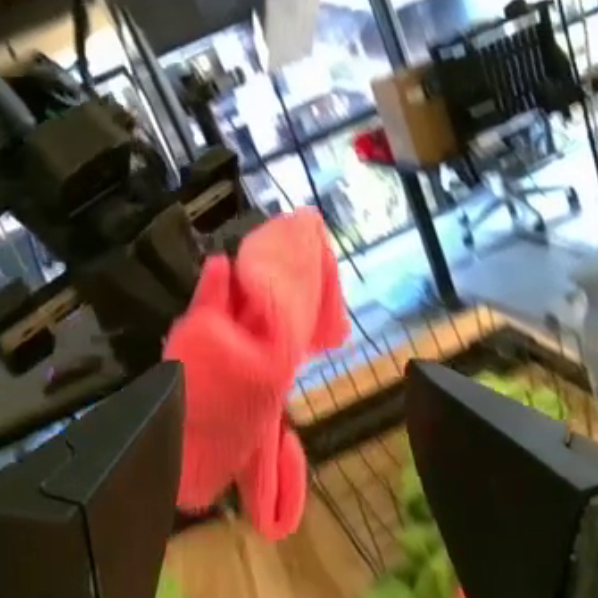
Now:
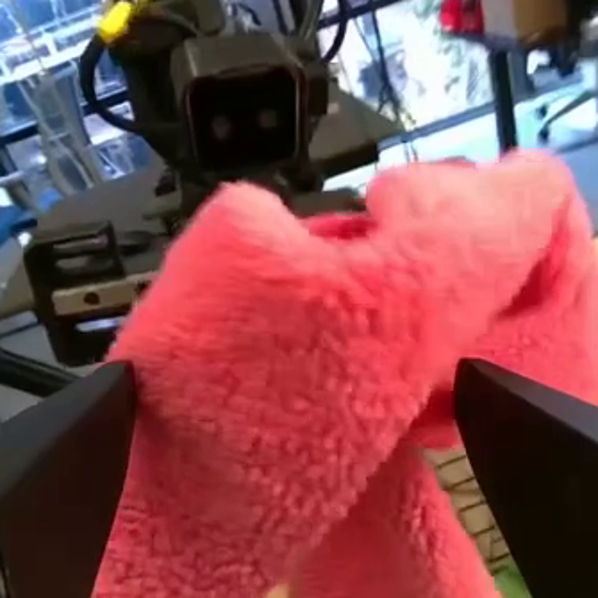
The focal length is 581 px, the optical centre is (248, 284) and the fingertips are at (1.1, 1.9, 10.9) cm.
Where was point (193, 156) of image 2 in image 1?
[68, 247]
